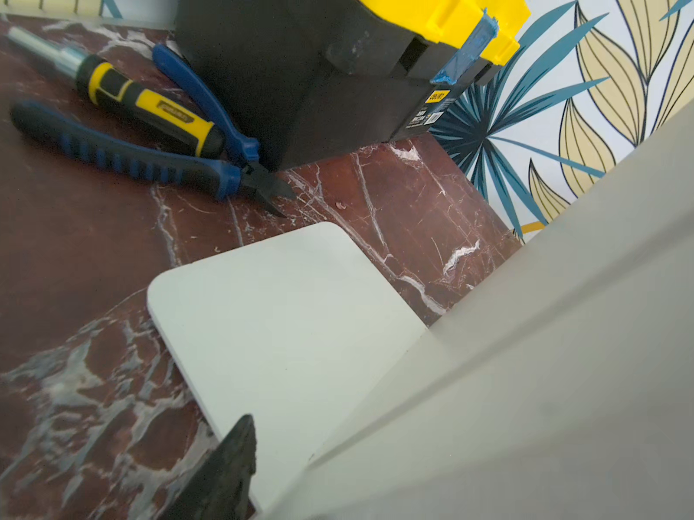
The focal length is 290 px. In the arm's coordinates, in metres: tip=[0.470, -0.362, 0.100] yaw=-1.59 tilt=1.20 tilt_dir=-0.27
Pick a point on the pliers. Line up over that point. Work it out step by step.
Pliers: at (128, 153)
Going straight down, the gripper lands at: (257, 450)
Error right in the image ≈ -0.107 m
Error up in the image ≈ 0.127 m
Image right, in the arm's axes = (cos(yaw), sin(yaw)) = (cos(-1.59), sin(-1.59)) = (-0.019, -1.000)
Image up, in the arm's axes = (-sin(yaw), cos(yaw)) = (1.000, -0.019)
Move = error right × image right + error up × image up = -0.107 × (-0.019, -1.000) + 0.127 × (1.000, -0.019) = (0.129, 0.105) m
New position = tip + move = (0.470, -0.362) + (0.129, 0.105) = (0.599, -0.257) m
Length of the move = √(0.129² + 0.105²) = 0.166 m
Lined up already (within 0.02 m)? 0.166 ≥ 0.02, so no
